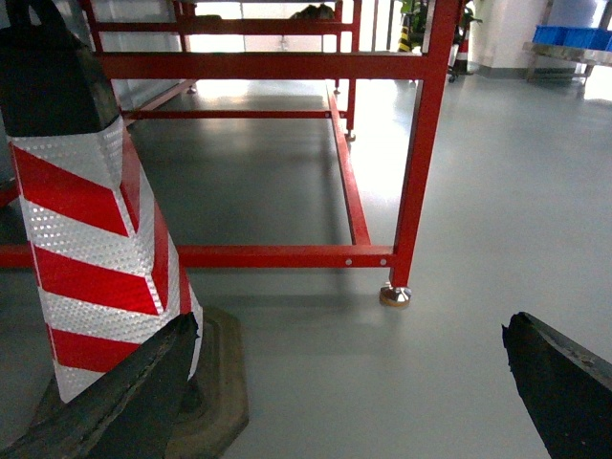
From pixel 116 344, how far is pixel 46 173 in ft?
0.85

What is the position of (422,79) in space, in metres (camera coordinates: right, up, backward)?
(0.191, 0.275, -0.665)

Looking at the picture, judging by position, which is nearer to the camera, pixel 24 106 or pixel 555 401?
pixel 555 401

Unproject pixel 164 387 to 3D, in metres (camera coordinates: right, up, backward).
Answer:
(-0.031, -0.032, -0.082)

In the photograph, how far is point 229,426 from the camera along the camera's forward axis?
64.5 cm

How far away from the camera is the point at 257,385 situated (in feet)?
2.44

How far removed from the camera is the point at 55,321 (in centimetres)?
53.2

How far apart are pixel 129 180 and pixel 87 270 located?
0.435ft

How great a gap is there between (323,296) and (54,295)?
599 millimetres

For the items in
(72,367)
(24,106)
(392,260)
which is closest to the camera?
(24,106)

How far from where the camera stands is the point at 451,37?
630mm

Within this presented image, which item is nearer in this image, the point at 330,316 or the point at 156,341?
the point at 156,341

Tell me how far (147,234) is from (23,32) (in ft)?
0.87

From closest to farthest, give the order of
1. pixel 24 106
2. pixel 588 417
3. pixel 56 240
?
pixel 588 417 → pixel 24 106 → pixel 56 240

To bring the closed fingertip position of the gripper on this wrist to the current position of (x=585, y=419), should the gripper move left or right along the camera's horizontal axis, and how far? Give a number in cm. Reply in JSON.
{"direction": "right", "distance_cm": 4.5}

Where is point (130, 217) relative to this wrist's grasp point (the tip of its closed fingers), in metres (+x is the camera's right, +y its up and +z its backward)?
(-0.249, 0.050, -0.404)

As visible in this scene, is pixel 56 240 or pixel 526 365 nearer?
pixel 526 365

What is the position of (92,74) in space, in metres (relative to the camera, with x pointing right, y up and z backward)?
(-0.263, 0.196, -0.456)

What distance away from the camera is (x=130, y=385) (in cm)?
7.1

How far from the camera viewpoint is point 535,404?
90 millimetres

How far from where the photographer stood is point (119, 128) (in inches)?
20.28

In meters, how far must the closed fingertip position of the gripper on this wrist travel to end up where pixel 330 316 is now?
0.83

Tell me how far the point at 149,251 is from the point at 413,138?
51.5 centimetres

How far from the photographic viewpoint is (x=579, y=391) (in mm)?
77

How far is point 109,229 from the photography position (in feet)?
1.63

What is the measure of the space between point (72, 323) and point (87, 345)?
0.138 ft

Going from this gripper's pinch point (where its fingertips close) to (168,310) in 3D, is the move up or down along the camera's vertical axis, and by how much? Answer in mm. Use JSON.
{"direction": "down", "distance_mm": 87}
